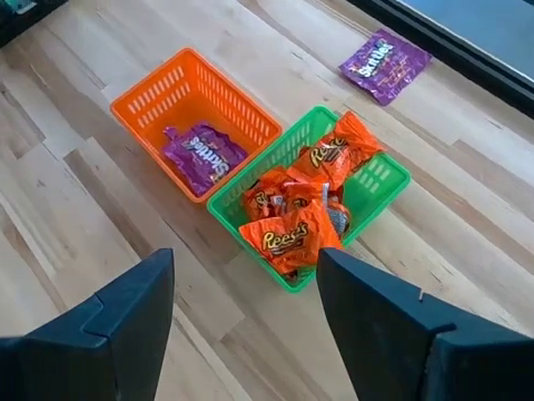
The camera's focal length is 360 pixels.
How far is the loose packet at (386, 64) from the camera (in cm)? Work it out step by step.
True size ≈ 7.3 cm
Edge pixels: (365, 43), (407, 85)
Size in the image = √((407 - 365)² + (85 - 43)²) = 59 px
Depth = focal length × true size / size in the image = 360 × 7.3 / 59 = 44.5 cm
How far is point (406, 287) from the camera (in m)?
0.078
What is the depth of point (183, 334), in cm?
35.0
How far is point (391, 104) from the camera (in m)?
0.408
